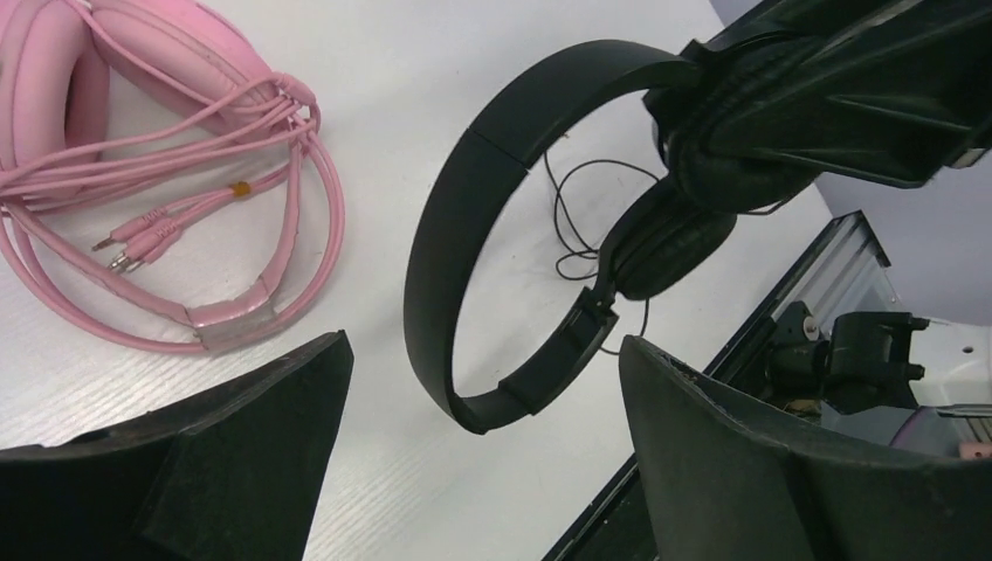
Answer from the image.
Q: the padded pink headphones less than 10 cm from the end effector fingertips
Write 1 for yes and 0 for no.
A: 0
Q: I need to know whether the ear cup at 53,67 is less than 10 cm from the hand's fingertips. Write 1 for yes and 0 for no.
A: 0
Q: In which lateral direction, left or right, does the black plastic headband sit relative to the gripper?
A: right
Q: remaining gripper advance to the black plastic headband in centimetres? Leave out the unit.
A: 4.9
